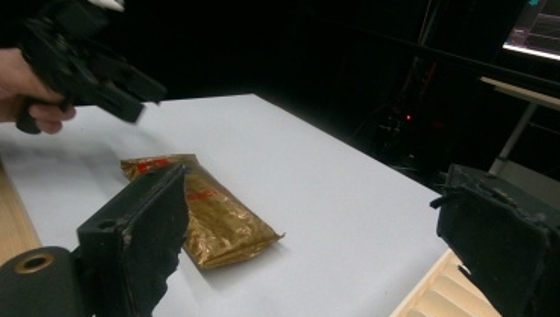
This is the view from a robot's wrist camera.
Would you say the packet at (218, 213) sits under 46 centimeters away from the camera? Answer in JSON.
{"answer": true}
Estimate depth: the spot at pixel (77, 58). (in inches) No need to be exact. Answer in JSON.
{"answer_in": 12}
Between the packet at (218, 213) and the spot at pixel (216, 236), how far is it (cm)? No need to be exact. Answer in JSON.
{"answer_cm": 3}
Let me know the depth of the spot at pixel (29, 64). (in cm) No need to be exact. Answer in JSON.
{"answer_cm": 30}
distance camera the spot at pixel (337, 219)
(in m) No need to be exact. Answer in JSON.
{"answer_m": 0.40}
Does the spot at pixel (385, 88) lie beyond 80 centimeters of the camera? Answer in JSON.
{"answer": true}
